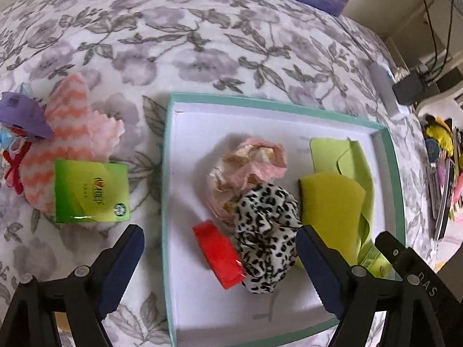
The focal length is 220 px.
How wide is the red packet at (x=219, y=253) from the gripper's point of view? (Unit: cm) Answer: about 2.0cm
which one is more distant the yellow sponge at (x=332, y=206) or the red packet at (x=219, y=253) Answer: the yellow sponge
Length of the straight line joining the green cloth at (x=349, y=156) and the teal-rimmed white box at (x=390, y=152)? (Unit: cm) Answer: about 7.9cm
